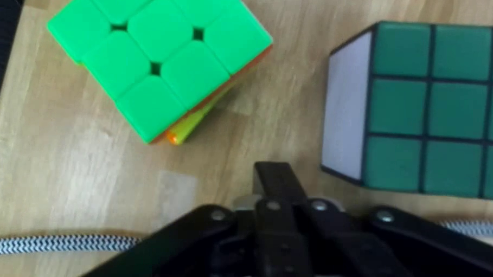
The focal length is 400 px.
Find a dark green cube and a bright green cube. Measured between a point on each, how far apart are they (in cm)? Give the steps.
Dark green cube: pixel (456, 109), depth ≈ 12.6 cm
Bright green cube: pixel (160, 42), depth ≈ 12.9 cm
Gap across the image ≈ 9.6 cm
Depth gap = 12.9 − 12.6 = 0.3 cm
Total distance = √(gap across the image² + depth gap²) = √(9.6² + 0.3²) = 9.6 cm
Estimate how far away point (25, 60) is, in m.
0.189
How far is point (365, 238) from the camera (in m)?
0.102
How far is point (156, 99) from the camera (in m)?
0.129
